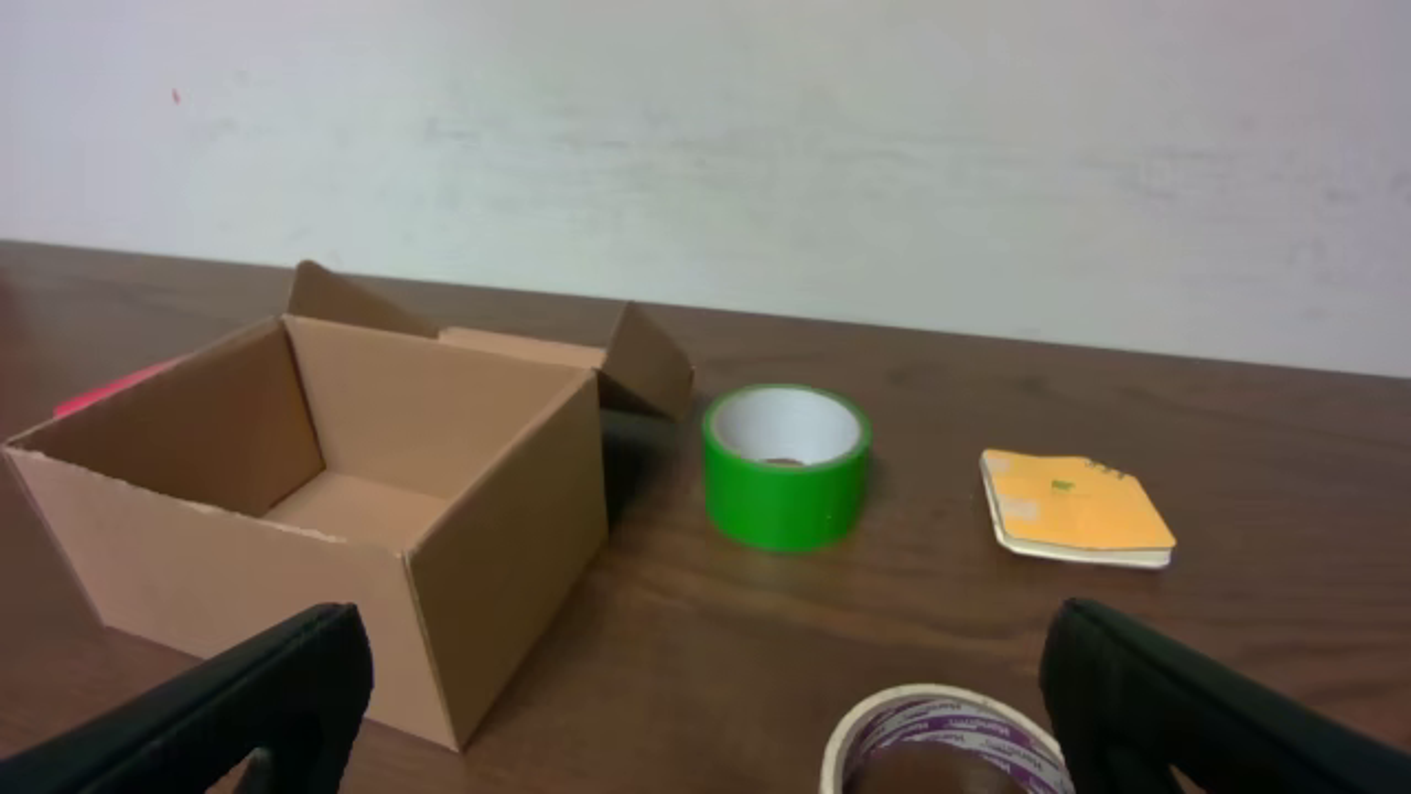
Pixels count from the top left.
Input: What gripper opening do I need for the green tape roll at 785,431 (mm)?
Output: 81
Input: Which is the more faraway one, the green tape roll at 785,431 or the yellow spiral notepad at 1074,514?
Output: green tape roll
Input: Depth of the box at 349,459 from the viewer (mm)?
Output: 412
